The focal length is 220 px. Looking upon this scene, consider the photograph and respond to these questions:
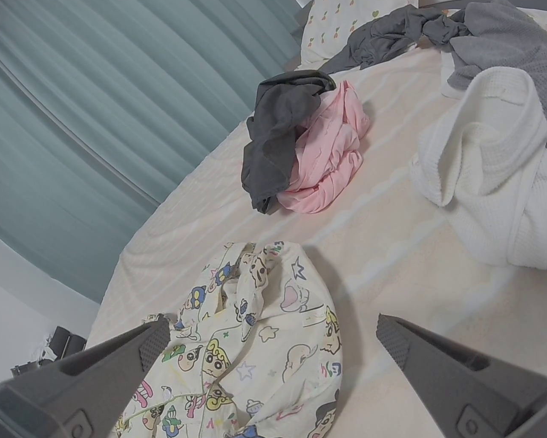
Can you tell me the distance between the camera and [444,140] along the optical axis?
0.419 feet

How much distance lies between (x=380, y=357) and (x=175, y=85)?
1543 mm

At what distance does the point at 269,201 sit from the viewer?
359 mm

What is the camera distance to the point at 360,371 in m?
0.149

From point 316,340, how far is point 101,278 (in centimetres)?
251.1

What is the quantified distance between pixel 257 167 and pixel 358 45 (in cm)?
50.5

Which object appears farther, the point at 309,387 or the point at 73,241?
the point at 73,241

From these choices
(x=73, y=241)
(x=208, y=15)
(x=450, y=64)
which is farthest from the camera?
(x=73, y=241)

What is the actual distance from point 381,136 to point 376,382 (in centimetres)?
30.4

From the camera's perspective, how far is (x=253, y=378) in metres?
0.204

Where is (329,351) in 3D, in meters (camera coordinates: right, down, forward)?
(0.045, 0.107, 0.162)

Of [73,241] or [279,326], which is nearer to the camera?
[279,326]

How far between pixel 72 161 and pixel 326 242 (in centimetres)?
186.7

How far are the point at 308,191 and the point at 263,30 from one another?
1438mm

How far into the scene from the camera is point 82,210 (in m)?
1.446

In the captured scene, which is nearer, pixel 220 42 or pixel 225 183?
pixel 225 183

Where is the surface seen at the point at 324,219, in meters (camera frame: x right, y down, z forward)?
(0.065, 0.001, 0.279)

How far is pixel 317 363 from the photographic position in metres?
0.164

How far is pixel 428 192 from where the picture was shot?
6.36 inches

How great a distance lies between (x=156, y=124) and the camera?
1266 millimetres

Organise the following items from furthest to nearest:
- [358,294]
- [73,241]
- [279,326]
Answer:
[73,241] > [279,326] > [358,294]

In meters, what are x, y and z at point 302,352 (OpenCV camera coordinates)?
(0.028, 0.127, 0.190)

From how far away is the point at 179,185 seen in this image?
3.830 ft
